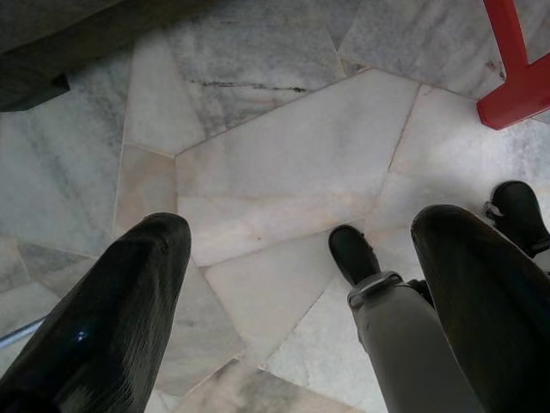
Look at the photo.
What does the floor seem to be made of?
It seems to be made of polished marble or a similar veined stone.

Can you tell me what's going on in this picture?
It looks down past two dark gripper fingers at a pale, irregularly pieced stone floor, with someone's dark shoes and grey trouser leg at the lower right and part of a red object in the top corner.

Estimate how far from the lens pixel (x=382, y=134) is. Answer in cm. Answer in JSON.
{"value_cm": 64}

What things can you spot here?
Stone floor, two dark gripper fingers, dark shoes, grey trouser leg, red leg-like object, dark object at the top left.

